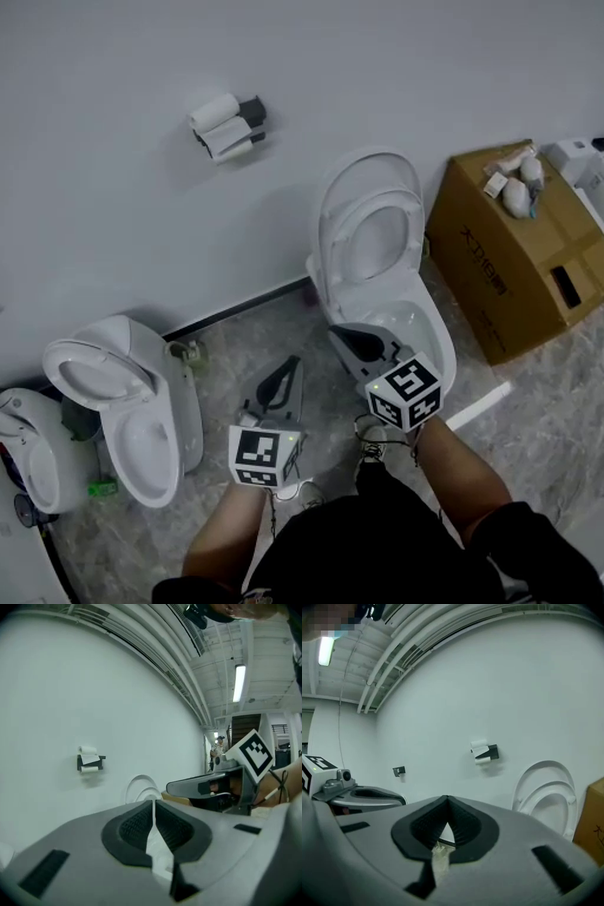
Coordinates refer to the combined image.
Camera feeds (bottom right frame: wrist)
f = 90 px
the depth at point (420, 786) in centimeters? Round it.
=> 98 centimetres.
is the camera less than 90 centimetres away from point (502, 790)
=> Yes.
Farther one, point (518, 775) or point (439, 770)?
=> Point (439, 770).
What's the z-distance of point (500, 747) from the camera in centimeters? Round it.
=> 58 centimetres.
